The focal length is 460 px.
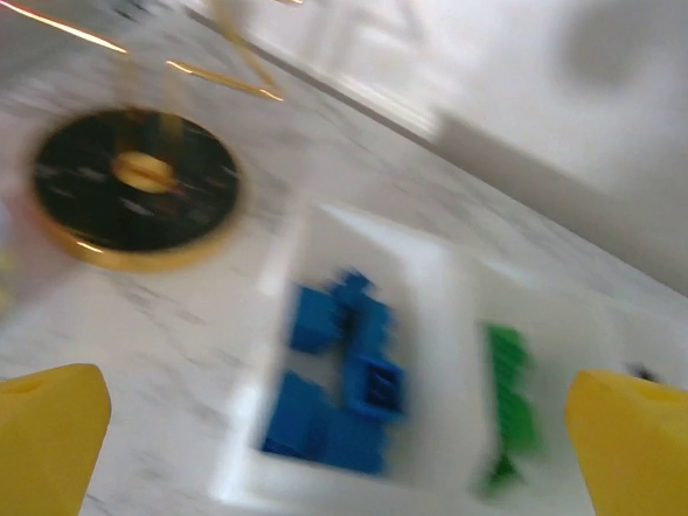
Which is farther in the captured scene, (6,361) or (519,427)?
(519,427)

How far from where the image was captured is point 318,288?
0.348 m

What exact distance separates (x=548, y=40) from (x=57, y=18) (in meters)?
0.503

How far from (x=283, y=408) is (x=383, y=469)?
0.067m

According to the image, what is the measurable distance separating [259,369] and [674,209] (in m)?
0.511

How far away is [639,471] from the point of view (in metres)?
0.075

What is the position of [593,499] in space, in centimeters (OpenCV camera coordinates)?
(4.8, 4.6, 8.8)

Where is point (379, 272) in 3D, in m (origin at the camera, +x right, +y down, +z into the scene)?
(0.026, 0.011, 0.347)

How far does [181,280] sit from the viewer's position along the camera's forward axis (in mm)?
319

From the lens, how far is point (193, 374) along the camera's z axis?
28.5 cm

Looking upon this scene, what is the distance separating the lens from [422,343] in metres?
0.311

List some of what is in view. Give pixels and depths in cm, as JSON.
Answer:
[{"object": "blue legos", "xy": [359, 382], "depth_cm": 27.7}]

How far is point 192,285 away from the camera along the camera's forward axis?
32.0cm

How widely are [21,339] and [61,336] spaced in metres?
0.020

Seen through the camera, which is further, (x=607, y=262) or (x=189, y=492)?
(x=607, y=262)

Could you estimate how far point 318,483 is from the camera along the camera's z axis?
235mm

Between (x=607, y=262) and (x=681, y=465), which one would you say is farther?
(x=607, y=262)

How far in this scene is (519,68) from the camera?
1.514 feet
